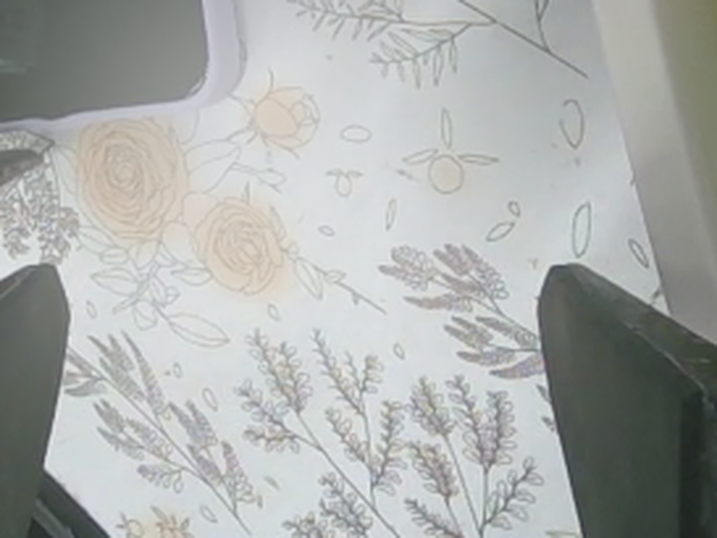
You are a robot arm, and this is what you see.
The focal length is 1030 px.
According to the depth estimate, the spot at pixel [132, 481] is 32.3 centimetres from the camera.
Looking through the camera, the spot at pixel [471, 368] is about 26.2 centimetres away.
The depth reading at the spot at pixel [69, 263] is 31.4 centimetres.
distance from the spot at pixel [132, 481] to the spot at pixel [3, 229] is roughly 8.9 centimetres
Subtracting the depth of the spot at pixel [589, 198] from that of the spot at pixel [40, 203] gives 7.5 centimetres.
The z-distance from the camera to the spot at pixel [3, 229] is 32.2 centimetres.
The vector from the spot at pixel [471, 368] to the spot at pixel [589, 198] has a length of 5.4 centimetres.
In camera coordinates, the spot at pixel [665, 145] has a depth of 14.7 centimetres.
